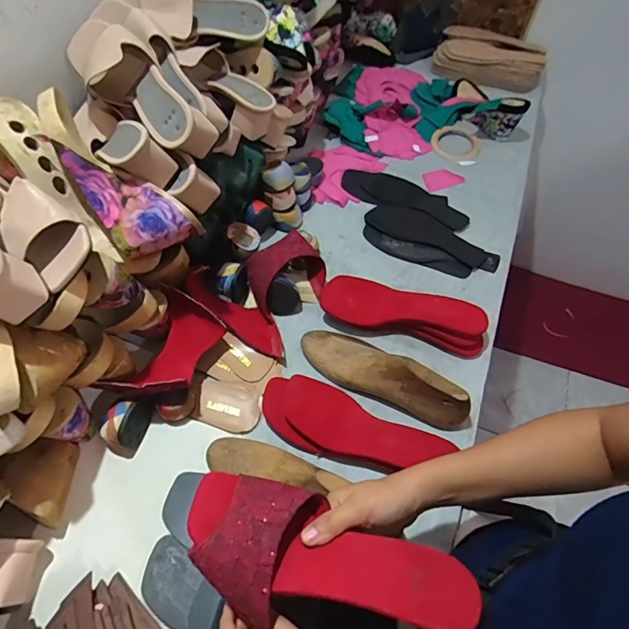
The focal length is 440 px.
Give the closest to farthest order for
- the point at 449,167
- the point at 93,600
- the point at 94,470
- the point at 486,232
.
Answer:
the point at 93,600, the point at 94,470, the point at 486,232, the point at 449,167

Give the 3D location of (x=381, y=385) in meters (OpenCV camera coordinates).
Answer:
(0.087, 0.092, 0.571)

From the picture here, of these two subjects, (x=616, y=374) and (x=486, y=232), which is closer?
(x=486, y=232)

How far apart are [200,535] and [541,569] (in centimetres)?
25.8

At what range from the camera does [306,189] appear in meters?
0.797

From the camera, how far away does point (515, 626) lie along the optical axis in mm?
311

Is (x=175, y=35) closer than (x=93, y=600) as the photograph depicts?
No

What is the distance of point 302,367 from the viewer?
2.065 feet

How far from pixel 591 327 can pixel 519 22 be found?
1.074m

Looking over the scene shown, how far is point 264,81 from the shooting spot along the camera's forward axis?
68.3cm

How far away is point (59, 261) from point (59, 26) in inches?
14.60

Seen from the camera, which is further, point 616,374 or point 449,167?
point 616,374

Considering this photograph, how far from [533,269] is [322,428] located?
4.873ft

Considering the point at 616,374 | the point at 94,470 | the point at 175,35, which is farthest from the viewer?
the point at 616,374

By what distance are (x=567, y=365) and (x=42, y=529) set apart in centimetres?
158.5

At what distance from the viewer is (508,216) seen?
82.7cm

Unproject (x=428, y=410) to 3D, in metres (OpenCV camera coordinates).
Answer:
(0.147, 0.124, 0.561)

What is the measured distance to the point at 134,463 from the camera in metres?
0.545

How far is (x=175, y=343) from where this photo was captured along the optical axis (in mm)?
593

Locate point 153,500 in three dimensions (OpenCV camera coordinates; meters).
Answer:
(-0.194, 0.225, 0.525)

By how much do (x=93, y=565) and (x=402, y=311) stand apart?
49.1 cm

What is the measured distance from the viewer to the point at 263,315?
67.8 cm

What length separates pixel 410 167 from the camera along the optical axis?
909mm
